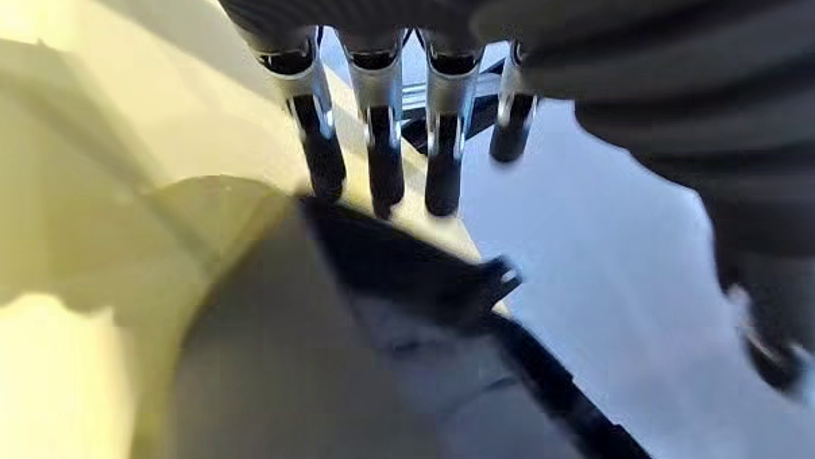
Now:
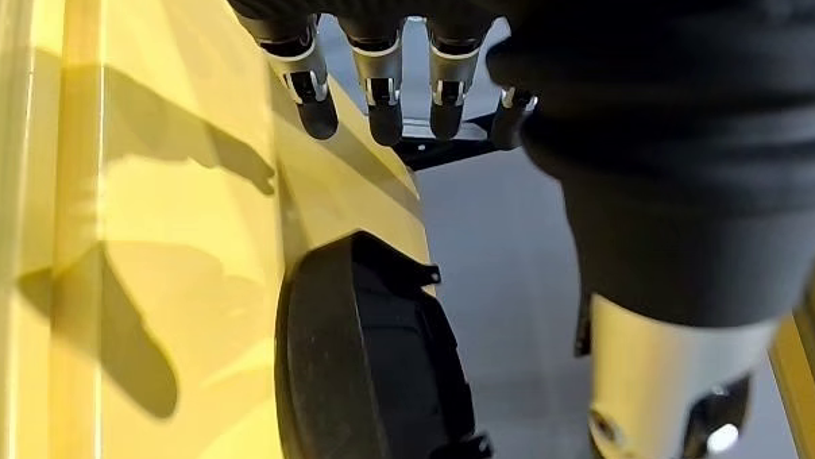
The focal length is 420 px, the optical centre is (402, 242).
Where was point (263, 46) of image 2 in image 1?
on the gripper
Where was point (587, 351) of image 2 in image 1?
on the gripper
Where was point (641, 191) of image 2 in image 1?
on the gripper
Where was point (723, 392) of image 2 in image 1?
on the gripper
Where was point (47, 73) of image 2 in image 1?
out of view
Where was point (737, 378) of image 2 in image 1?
on the gripper
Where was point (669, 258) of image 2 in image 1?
on the gripper
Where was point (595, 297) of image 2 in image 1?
on the gripper
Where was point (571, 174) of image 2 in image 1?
on the gripper
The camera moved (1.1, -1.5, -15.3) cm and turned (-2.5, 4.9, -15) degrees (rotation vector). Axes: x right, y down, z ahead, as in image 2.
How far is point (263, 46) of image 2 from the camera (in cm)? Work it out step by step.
Same point in image 1: it moves with the camera, so can't triangulate
Estimated depth: about 11.1 cm
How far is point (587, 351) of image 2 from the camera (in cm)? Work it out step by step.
Same point in image 1: it moves with the camera, so can't triangulate
Estimated depth: about 7.4 cm
